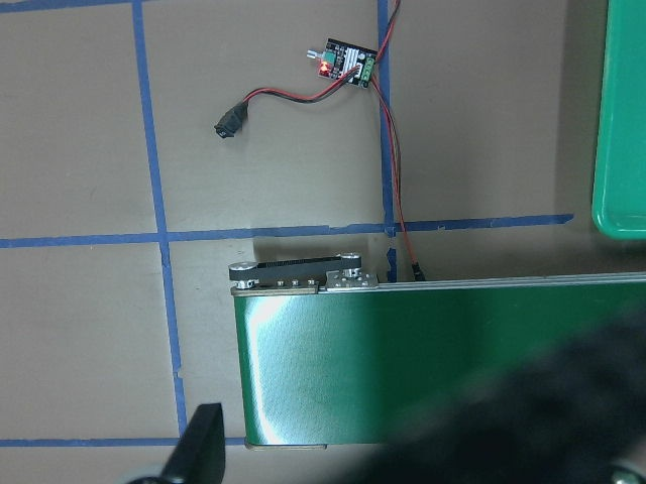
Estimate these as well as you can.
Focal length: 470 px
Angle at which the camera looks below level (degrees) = 80 degrees
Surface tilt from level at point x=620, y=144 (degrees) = 4 degrees
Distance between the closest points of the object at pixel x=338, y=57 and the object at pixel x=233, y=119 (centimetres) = 7.7 centimeters
